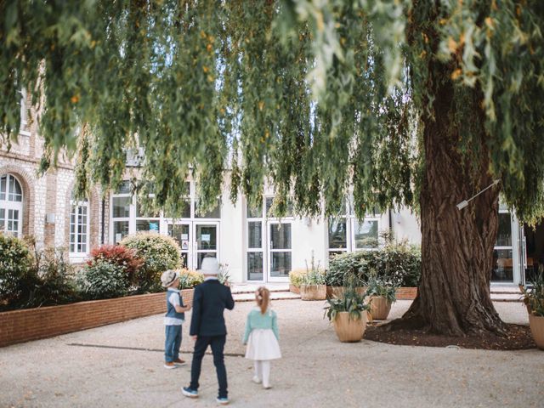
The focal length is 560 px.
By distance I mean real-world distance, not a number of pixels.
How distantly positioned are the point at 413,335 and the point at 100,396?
5.38 meters

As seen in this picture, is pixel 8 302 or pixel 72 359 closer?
pixel 72 359

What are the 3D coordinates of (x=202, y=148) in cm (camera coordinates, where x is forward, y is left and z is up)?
(455, 57, 45)

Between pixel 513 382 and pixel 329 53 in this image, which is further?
pixel 513 382

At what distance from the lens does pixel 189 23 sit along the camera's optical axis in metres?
6.27

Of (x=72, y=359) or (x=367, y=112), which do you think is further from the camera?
(x=72, y=359)

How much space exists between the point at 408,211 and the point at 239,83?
1313 cm

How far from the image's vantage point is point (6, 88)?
4.59 meters

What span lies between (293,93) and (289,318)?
255 inches

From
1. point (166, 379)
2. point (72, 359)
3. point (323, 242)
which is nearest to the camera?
point (166, 379)

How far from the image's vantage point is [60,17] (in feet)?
11.6

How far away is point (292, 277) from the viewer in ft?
57.3

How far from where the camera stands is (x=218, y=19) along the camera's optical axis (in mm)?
6520

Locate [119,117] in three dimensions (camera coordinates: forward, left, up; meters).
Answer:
(5.35, 1.46, 0.83)

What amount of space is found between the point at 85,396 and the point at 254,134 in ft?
11.0

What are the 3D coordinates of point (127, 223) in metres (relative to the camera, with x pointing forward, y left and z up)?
(20.38, 5.27, -0.70)

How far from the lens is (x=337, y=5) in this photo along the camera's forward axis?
11.9 ft

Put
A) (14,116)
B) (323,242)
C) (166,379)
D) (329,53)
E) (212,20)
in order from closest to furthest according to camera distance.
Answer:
1. (329,53)
2. (14,116)
3. (212,20)
4. (166,379)
5. (323,242)

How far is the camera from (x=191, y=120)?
14.8ft

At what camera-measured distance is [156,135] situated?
5895 mm

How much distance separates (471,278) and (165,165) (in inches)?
214

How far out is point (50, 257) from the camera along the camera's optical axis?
11.0 meters

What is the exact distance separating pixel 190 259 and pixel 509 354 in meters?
13.8
